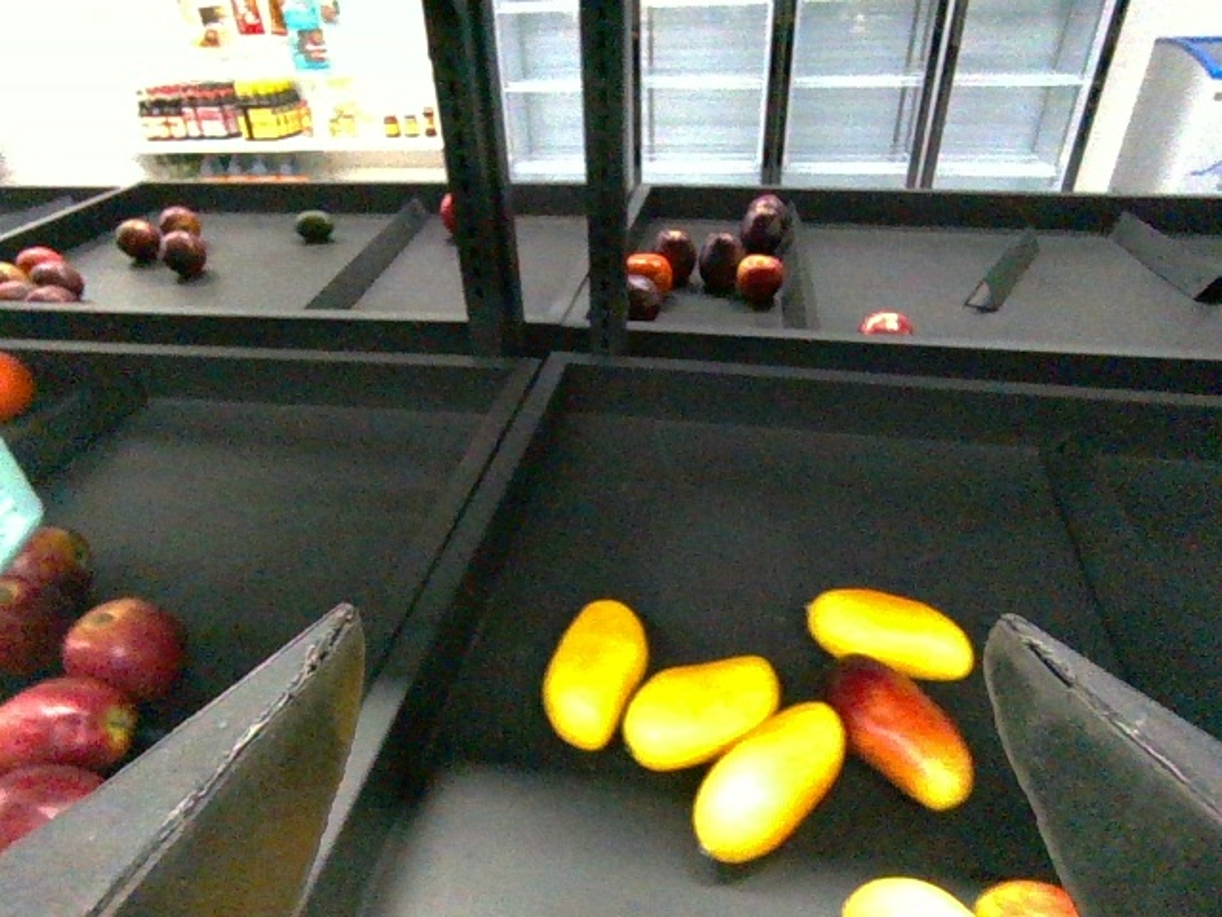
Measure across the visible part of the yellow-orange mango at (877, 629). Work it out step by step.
Actual size ≈ 12.2 cm
Endpoints: (809, 612), (971, 653)
Size in the image = √((971 − 809)² + (653 − 612)²) = 167 px
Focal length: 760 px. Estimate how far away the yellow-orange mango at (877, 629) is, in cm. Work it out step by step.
Distance from the camera = focal length × actual size / size in the image = 760 × 12.2 / 167 = 55.5 cm
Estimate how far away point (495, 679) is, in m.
0.605
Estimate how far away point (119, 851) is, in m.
0.060
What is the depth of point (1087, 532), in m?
0.713
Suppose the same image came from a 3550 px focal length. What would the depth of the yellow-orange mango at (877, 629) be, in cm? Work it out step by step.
Distance from the camera = focal length × actual size / size in the image = 3550 × 12.2 / 167 = 259.3 cm
